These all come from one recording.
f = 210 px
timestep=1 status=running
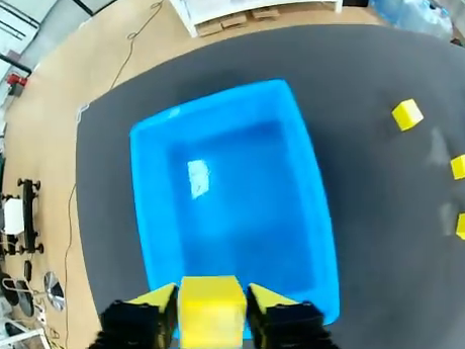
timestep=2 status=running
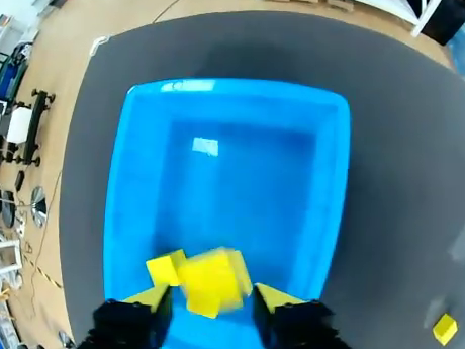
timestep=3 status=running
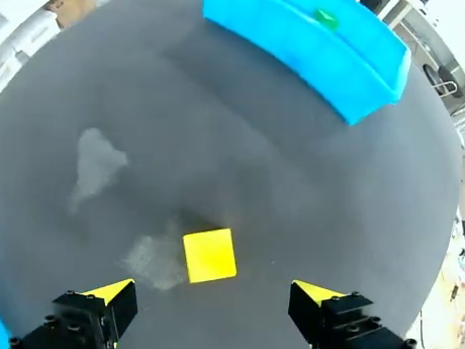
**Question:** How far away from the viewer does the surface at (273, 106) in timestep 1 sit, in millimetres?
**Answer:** 220 millimeters

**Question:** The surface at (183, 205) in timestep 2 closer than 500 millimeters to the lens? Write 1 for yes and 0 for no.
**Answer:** 1

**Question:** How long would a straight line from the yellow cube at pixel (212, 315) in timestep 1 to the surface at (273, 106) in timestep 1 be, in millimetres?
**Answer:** 202 millimeters

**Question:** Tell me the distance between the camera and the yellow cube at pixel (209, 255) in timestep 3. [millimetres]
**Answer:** 123 millimeters

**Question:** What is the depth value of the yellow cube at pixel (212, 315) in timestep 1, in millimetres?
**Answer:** 81 millimeters

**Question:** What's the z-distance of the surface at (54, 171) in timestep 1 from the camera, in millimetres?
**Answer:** 1287 millimeters

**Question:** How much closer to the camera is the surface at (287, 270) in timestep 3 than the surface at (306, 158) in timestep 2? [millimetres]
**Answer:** 32 millimeters

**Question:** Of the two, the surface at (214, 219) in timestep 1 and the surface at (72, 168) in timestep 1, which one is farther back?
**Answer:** The surface at (72, 168) in timestep 1

